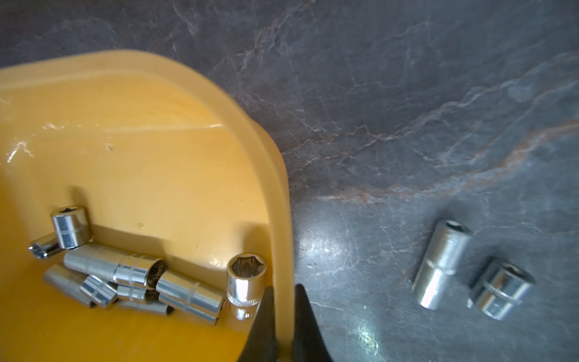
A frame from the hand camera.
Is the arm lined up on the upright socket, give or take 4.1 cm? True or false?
True.
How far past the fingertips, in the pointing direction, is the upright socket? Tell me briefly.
Roughly 1.6 cm.
